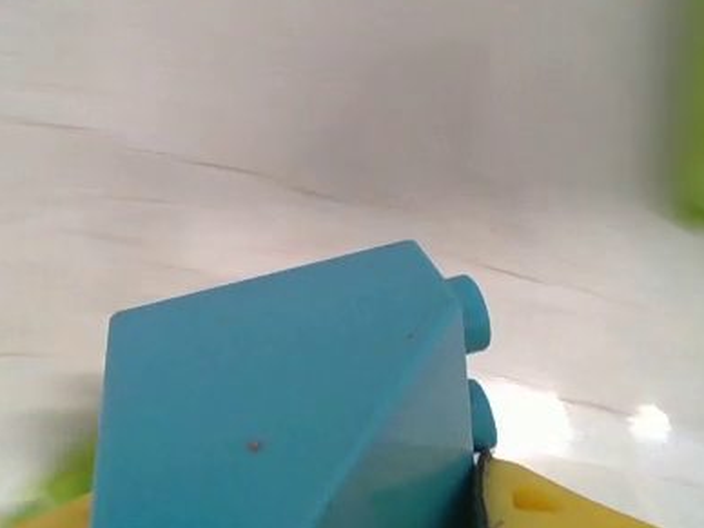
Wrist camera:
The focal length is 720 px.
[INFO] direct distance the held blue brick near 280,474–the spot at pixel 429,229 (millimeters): 103
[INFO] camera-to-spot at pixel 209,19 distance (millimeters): 153
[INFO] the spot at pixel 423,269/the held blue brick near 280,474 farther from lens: spot at pixel 423,269
